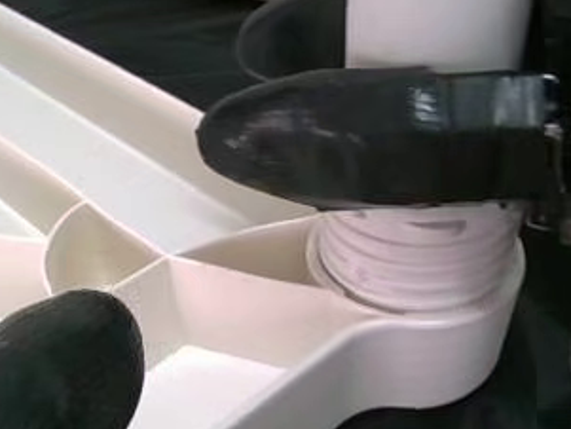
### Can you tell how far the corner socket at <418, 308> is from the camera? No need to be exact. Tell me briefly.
From the lens, the corner socket at <418, 308> is about 18 centimeters away.

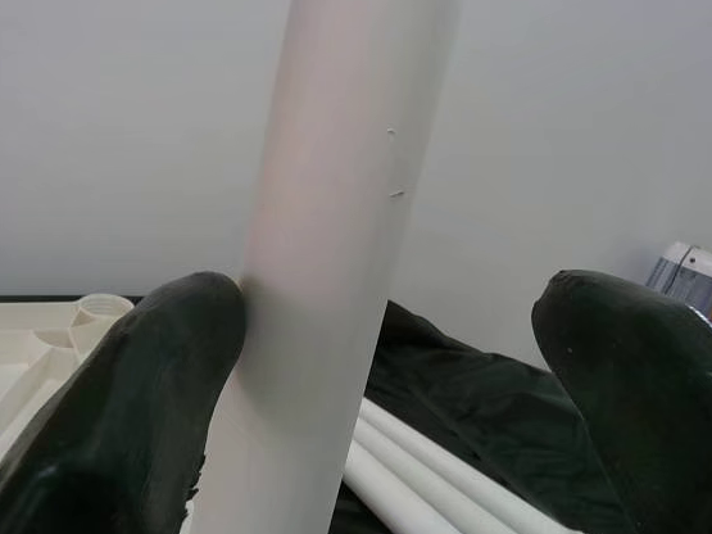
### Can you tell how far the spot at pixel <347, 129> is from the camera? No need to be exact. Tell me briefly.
From the lens, the spot at pixel <347, 129> is about 9 centimeters away.

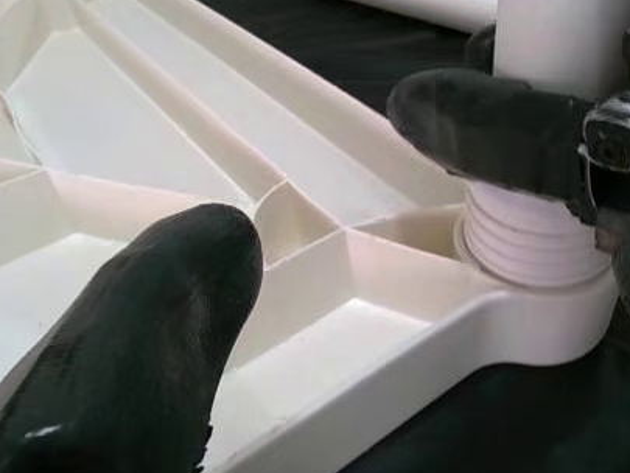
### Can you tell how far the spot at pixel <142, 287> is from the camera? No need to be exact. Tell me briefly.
From the lens, the spot at pixel <142, 287> is about 7 centimeters away.

